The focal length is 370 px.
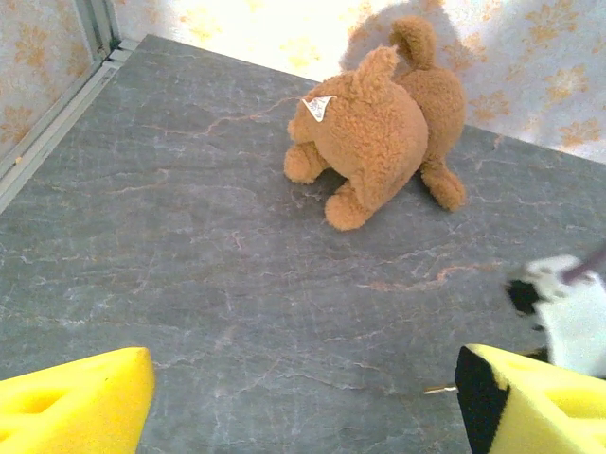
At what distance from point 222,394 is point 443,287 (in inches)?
9.87

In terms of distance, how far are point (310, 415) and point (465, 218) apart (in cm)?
30.0

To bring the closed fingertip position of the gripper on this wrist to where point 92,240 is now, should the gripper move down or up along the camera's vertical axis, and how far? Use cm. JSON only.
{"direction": "up", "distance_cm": 2.2}

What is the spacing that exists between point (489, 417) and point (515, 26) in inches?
20.37

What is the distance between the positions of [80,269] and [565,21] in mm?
593

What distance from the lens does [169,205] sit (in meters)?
0.394

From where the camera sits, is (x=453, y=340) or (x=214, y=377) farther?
(x=453, y=340)

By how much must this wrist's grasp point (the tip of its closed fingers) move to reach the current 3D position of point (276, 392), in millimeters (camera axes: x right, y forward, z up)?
(-20, 221, -105)

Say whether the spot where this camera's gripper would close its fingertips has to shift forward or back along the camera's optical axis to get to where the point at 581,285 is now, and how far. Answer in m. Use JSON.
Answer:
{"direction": "forward", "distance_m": 0.128}

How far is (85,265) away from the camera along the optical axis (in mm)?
343

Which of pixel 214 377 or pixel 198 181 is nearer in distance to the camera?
pixel 214 377

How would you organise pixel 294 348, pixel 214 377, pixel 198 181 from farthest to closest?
pixel 198 181, pixel 294 348, pixel 214 377

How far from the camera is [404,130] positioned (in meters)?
0.336

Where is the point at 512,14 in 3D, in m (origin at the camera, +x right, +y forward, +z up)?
(0.255, 0.439, 0.254)

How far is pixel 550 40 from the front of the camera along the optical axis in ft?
1.486

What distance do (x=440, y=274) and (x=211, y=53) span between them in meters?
0.442

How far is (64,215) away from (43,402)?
34.7 cm

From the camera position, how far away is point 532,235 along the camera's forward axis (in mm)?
465

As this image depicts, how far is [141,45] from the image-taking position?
52.7 cm

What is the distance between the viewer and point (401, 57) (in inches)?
17.45

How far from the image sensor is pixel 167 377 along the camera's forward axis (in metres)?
0.305

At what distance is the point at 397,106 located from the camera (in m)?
0.334

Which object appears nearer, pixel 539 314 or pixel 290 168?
pixel 539 314

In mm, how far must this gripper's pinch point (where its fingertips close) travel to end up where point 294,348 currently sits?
255

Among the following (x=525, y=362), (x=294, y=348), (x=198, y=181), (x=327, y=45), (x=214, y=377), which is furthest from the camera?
(x=327, y=45)

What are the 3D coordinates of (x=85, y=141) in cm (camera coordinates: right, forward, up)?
(-24.1, 41.9, 9.8)

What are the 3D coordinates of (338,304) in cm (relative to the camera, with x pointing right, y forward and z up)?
(4.0, 36.9, -7.5)
